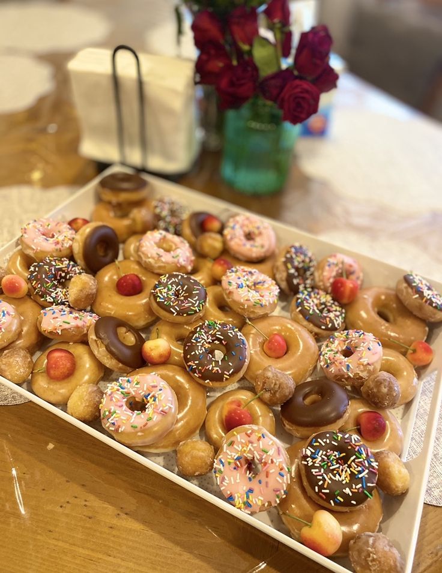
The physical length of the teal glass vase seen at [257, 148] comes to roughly 0.12 m.
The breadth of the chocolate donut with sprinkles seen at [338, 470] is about 0.06 m.
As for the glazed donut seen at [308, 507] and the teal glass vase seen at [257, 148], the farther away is the teal glass vase.
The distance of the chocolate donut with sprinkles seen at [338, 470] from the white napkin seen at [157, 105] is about 0.47 m.
